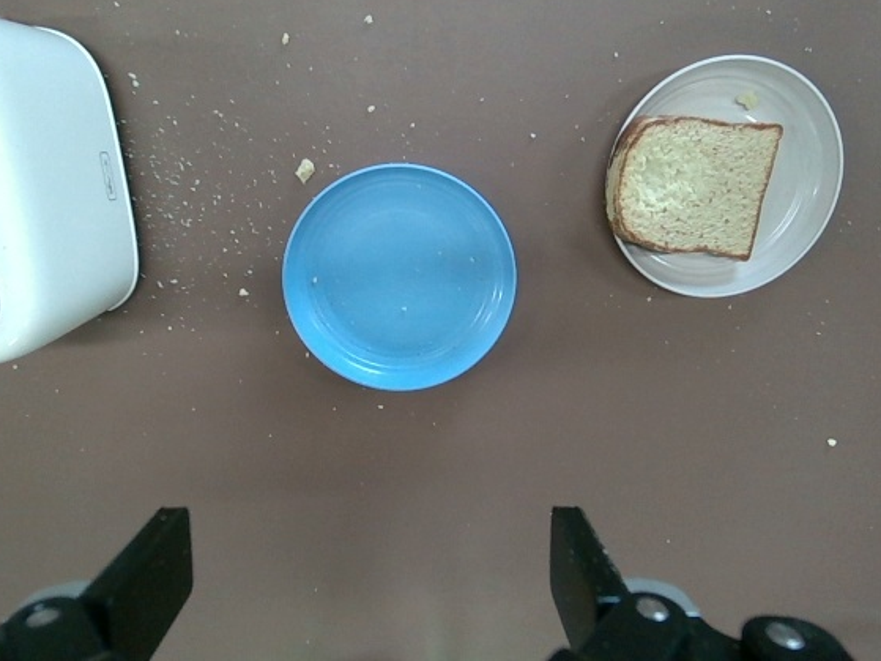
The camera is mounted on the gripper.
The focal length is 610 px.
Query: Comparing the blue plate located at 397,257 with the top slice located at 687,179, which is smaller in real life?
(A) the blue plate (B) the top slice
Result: (B)
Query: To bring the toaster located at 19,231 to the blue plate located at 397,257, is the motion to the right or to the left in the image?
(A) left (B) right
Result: (B)
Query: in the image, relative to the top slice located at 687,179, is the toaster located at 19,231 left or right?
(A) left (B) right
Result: (A)
